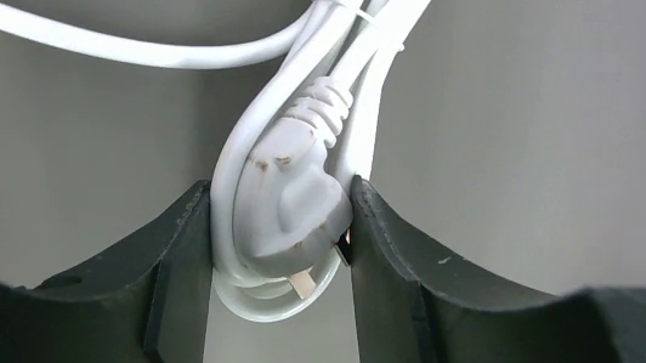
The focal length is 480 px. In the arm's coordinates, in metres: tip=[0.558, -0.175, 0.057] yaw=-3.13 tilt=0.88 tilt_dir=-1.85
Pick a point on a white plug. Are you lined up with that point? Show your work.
White plug: pixel (290, 186)
Spot straight below the gripper: (281, 191)
Offset right in the picture ≈ -0.006 m
Offset up in the picture ≈ 0.006 m
Picture right, in the arm's axes = (cos(yaw), sin(yaw)) = (cos(-3.13), sin(-3.13)) = (-1.000, -0.012)
Picture up, in the arm's axes = (-sin(yaw), cos(yaw)) = (0.012, -1.000)
Move = offset right × picture right + offset up × picture up = -0.006 × (-1.000, -0.012) + 0.006 × (0.012, -1.000) = (0.006, -0.006) m
Goal = tip + move = (0.558, -0.175) + (0.006, -0.006) = (0.564, -0.181) m
Distance to move = √(0.006² + (-0.006)²) = 0.008 m
Lined up (within 0.02 m)? 0.008 < 0.02, so yes
